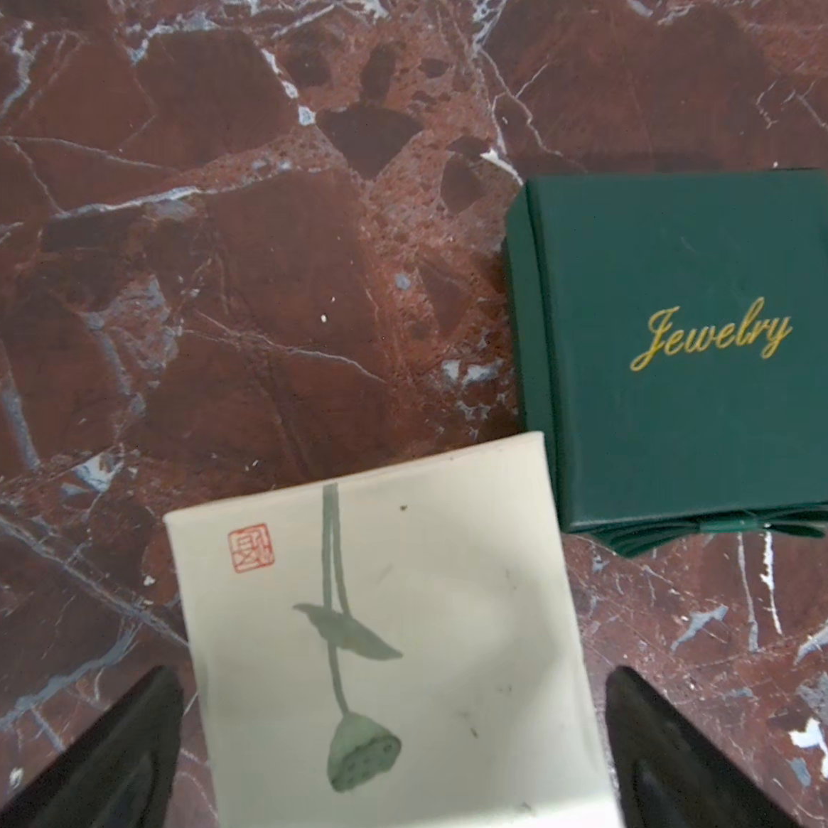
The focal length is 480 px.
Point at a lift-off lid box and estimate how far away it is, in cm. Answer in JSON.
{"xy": [382, 665], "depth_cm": 10.6}
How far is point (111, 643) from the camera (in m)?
0.135
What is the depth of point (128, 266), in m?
0.145
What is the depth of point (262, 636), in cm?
10.4
